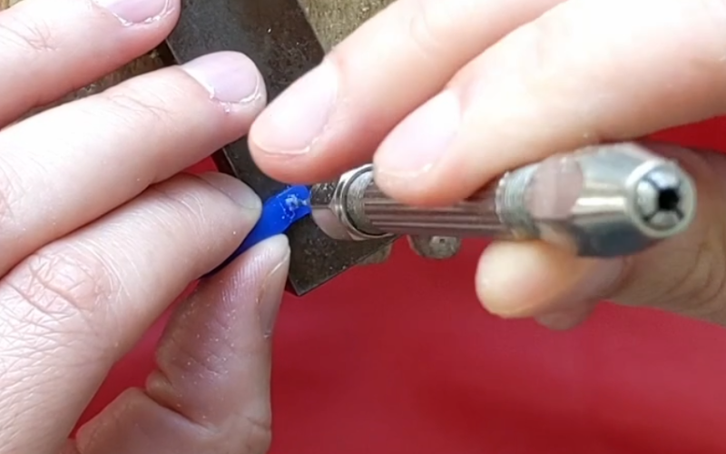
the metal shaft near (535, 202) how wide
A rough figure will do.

1 centimetre

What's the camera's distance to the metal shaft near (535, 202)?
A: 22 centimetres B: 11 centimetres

A

